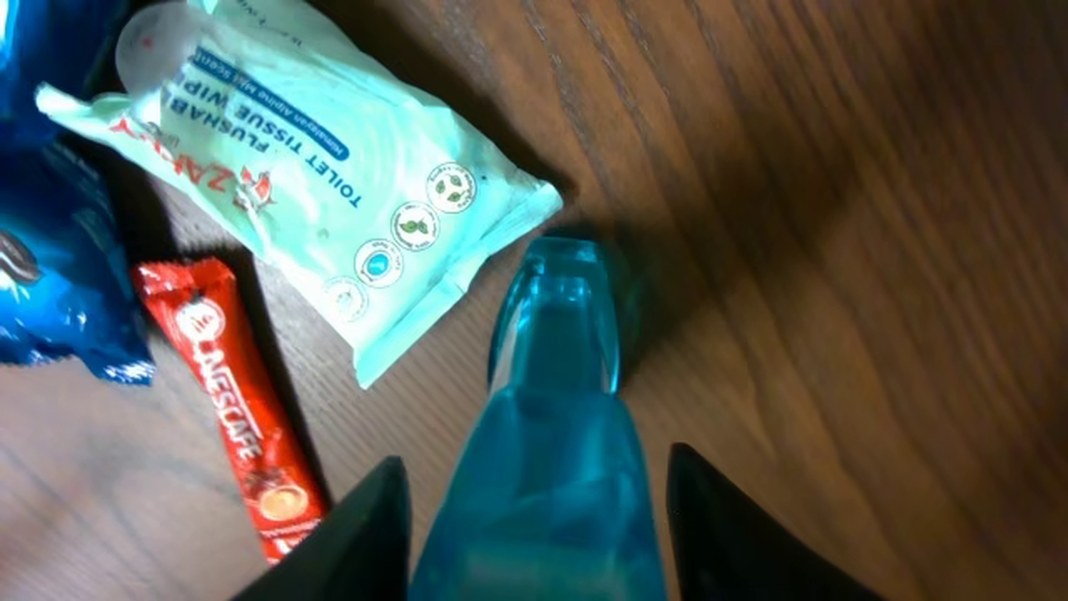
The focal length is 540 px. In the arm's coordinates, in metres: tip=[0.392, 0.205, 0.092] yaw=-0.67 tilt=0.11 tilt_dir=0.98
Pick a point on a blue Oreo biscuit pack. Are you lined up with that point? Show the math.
Blue Oreo biscuit pack: pixel (69, 301)
Spot straight below the gripper: (533, 305)
Gap right in the picture ≈ -0.146 m
Gap up in the picture ≈ 0.008 m
Picture right, in the arm's axes = (cos(yaw), sin(yaw)) = (cos(-0.67), sin(-0.67)) = (0.784, -0.621)
Picture up, in the arm's axes = (-sin(yaw), cos(yaw)) = (0.621, 0.784)
Move = gap right × picture right + gap up × picture up = -0.146 × (0.784, -0.621) + 0.008 × (0.621, 0.784) = (-0.109, 0.097) m
Target = tip + move = (0.392, 0.205) + (-0.109, 0.097) = (0.283, 0.302) m
Distance to move = √((-0.109)² + 0.097²) = 0.146 m
Lined up (within 0.02 m)? 0.146 ≥ 0.02, so no
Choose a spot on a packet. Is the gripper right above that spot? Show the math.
Packet: pixel (351, 177)
Spot straight below the gripper: (533, 305)
Gap right in the picture ≈ -0.052 m
Gap up in the picture ≈ 0.047 m
Picture right, in the arm's axes = (cos(yaw), sin(yaw)) = (cos(-0.67), sin(-0.67)) = (0.784, -0.621)
Picture up, in the arm's axes = (-sin(yaw), cos(yaw)) = (0.621, 0.784)
Move = gap right × picture right + gap up × picture up = -0.052 × (0.784, -0.621) + 0.047 × (0.621, 0.784) = (-0.012, 0.069) m
Target = tip + move = (0.392, 0.205) + (-0.012, 0.069) = (0.380, 0.274) m
Distance to move = √((-0.012)² + 0.069²) = 0.070 m
Lined up (within 0.02 m)? 0.070 ≥ 0.02, so no
